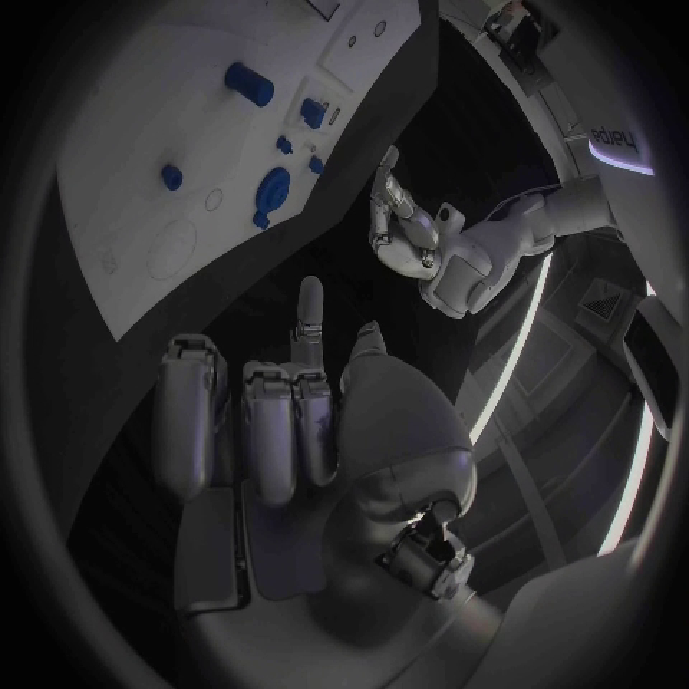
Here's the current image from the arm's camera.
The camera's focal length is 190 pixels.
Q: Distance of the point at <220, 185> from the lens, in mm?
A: 155mm
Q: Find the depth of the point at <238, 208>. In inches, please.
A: 8.2in
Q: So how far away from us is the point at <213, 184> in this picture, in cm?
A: 13.2cm
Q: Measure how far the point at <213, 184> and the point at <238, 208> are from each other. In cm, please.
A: 8.3cm
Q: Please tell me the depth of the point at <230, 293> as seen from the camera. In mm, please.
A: 354mm
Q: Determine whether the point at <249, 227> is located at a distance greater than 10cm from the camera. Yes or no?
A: Yes
